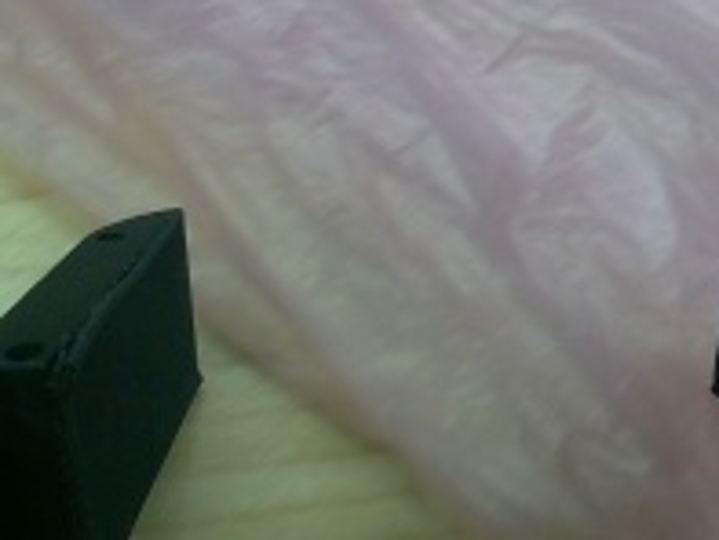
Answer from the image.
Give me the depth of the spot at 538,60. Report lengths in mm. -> 136 mm.
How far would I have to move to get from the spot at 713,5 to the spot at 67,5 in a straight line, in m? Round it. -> 0.12 m.
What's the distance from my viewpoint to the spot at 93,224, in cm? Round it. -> 11 cm.
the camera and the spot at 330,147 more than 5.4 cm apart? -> Yes.
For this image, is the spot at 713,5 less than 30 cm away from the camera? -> Yes.
